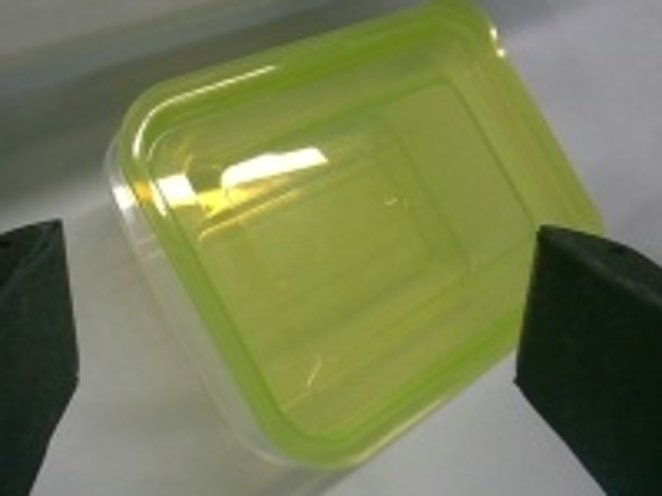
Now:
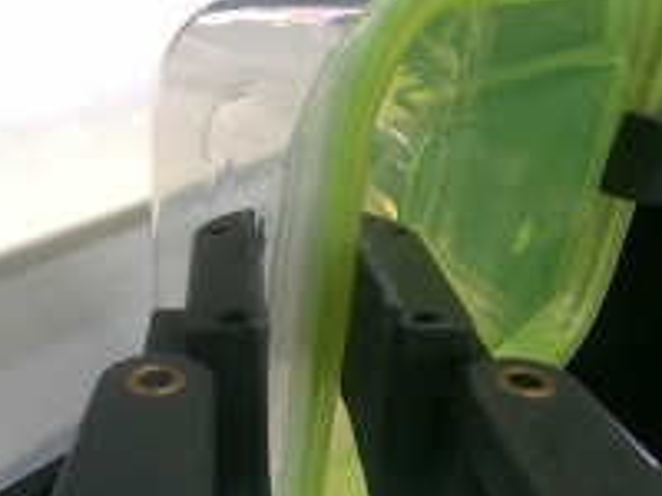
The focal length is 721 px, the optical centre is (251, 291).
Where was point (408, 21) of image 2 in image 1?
moved
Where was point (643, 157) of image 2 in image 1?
moved
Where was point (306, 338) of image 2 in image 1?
moved
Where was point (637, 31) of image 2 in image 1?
moved
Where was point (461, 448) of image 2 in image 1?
on the gripper
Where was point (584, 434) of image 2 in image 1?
on the gripper
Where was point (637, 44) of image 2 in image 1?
moved
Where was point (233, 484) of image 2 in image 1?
on the gripper
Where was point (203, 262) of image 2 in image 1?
on the gripper
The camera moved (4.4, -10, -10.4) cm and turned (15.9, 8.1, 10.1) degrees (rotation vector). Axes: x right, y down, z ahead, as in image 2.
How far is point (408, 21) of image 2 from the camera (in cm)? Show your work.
Same point in image 1: it moved, so can't triangulate
Depth by eye: about 9.8 cm
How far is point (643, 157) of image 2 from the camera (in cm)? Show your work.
Same point in image 1: it moved, so can't triangulate
Depth by eye: about 19.0 cm
